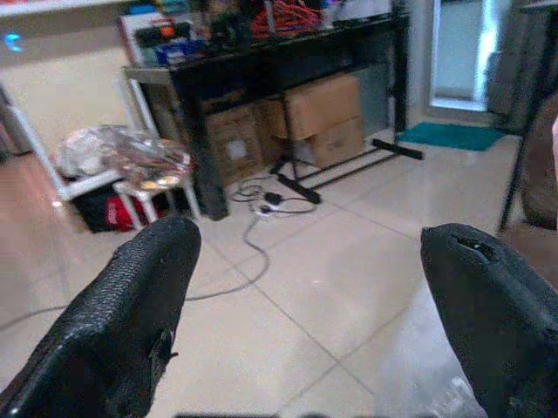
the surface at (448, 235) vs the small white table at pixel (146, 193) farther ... The small white table at pixel (146, 193).
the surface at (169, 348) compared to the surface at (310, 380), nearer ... The surface at (169, 348).
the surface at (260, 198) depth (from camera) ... 69 inches.
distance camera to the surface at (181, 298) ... 3 inches.
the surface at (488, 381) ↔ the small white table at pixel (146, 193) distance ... 59 inches.
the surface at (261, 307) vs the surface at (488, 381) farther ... The surface at (261, 307).
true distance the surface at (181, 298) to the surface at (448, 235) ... 3 inches.
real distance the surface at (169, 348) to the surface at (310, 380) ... 36 inches.
